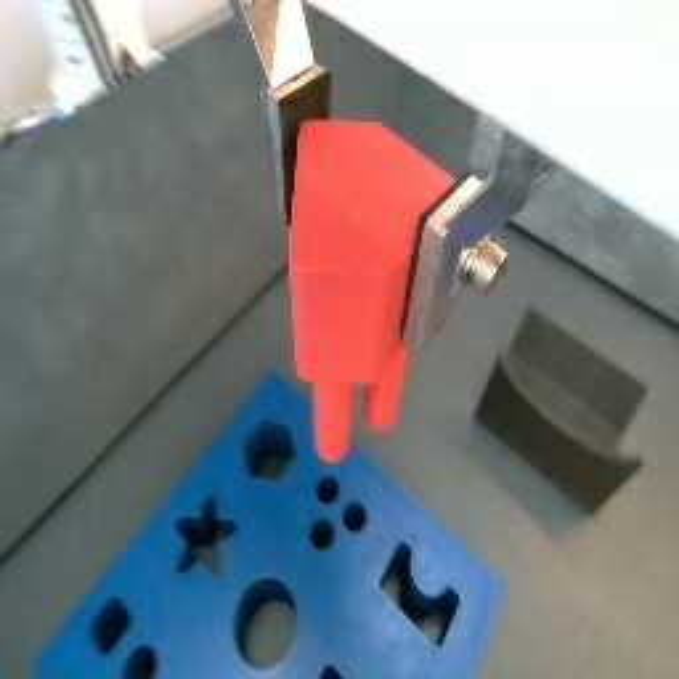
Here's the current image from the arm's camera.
* **depth of the spot at pixel (529, 513):** 36.7 cm.
* **camera range to the spot at pixel (314, 362):** 14.2 cm.
* **the spot at pixel (263, 396) or the spot at pixel (494, 51) farther away:** The spot at pixel (263, 396).
* **the spot at pixel (348, 335) depth value:** 13.4 cm.
